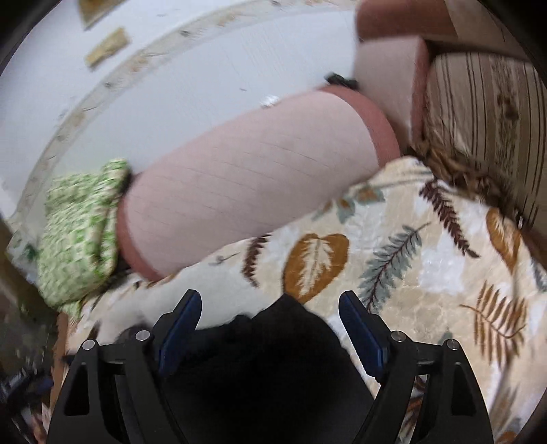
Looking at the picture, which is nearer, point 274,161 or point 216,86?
point 274,161

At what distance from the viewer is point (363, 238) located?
34.0cm

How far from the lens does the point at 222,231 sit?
0.466 m

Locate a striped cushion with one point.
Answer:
(485, 120)

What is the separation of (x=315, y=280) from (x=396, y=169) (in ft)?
1.099

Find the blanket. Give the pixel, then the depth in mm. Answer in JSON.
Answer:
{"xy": [427, 273], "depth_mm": 239}

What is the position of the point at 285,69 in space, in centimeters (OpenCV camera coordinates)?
(4.7, -52.4, 50.8)

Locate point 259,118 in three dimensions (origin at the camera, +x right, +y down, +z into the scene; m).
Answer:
(-0.029, -0.303, 0.481)

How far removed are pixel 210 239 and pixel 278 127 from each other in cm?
30.1

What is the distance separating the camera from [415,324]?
0.658 feet

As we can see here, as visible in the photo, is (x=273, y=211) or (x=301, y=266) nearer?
(x=301, y=266)

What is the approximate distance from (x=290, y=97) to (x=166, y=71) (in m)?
0.405

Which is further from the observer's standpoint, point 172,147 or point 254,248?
point 172,147

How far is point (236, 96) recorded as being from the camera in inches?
21.29

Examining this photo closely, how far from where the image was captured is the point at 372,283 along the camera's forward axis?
274mm

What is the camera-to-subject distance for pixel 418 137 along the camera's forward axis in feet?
1.301

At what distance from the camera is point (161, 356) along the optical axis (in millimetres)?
60

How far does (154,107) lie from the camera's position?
49.6cm

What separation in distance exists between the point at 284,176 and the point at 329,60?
490 mm
